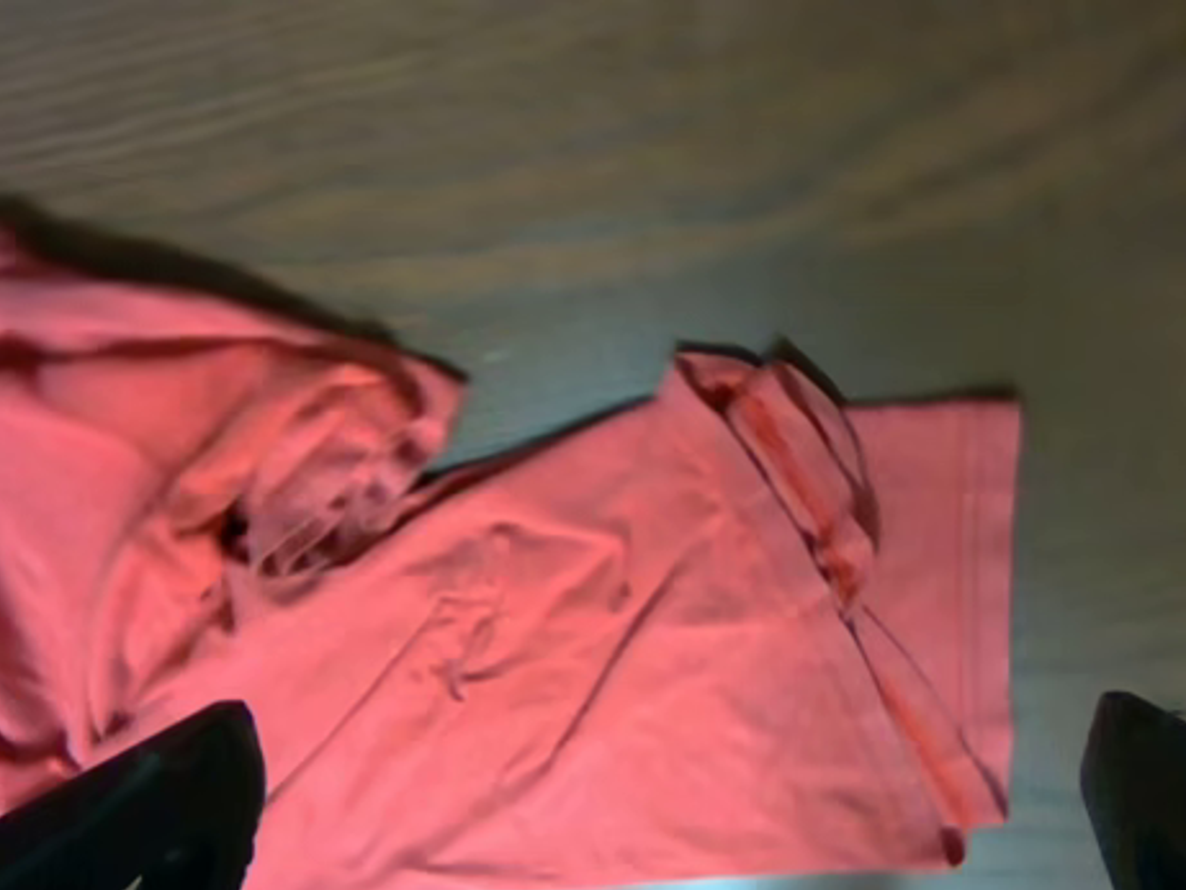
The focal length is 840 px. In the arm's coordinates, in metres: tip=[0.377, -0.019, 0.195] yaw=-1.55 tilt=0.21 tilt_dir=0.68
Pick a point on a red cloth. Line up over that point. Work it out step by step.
Red cloth: pixel (608, 659)
Spot straight below the gripper: (746, 414)
Offset right in the picture ≈ -0.050 m
Offset up in the picture ≈ -0.100 m
Picture right, in the arm's axes = (cos(yaw), sin(yaw)) = (cos(-1.55), sin(-1.55)) = (0.021, -1.000)
Picture up, in the arm's axes = (-sin(yaw), cos(yaw)) = (1.000, 0.021)
Move = offset right · picture right + offset up · picture up = -0.050 · (0.021, -1.000) + (-0.100) · (1.000, 0.021) = (-0.101, 0.048) m
New position = tip + move = (0.377, -0.019) + (-0.101, 0.048) = (0.276, 0.029) m
Length of the move = √((-0.101)² + 0.048²) = 0.112 m
Lined up before the move (within 0.02 m)? 0.112 ≥ 0.02, so no
